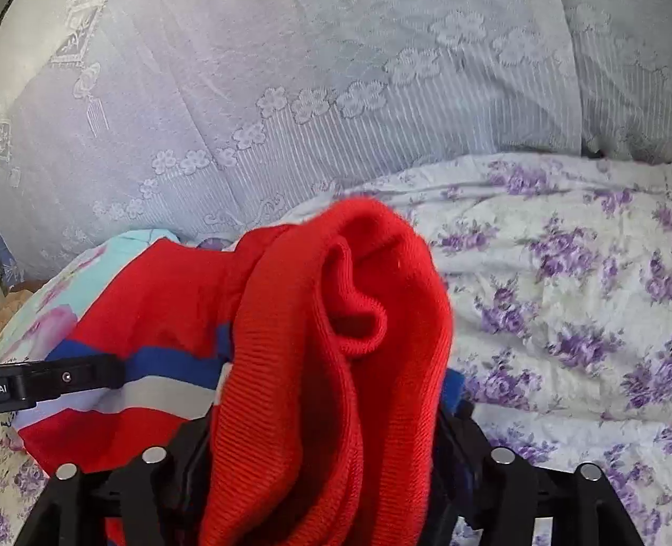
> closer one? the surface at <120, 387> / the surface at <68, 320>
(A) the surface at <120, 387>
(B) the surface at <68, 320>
A
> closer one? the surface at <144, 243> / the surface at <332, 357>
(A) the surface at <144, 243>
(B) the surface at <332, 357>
B
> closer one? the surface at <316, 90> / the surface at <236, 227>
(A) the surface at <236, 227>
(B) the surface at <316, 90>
B
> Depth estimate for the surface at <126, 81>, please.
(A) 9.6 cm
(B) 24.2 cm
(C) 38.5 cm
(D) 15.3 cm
C
